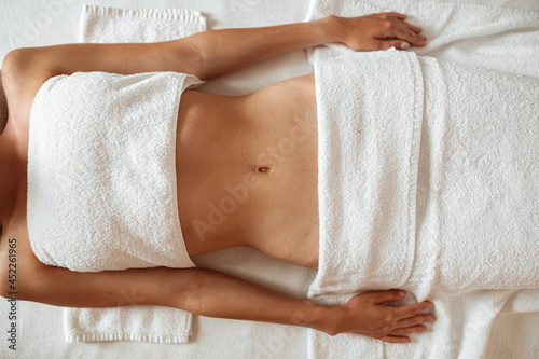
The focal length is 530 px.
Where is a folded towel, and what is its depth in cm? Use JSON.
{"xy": [132, 316], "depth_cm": 99.5}
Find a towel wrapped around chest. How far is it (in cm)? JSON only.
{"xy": [106, 171], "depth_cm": 85.5}
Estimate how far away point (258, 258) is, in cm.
100.9
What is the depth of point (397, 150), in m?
0.858
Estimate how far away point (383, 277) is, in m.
0.898
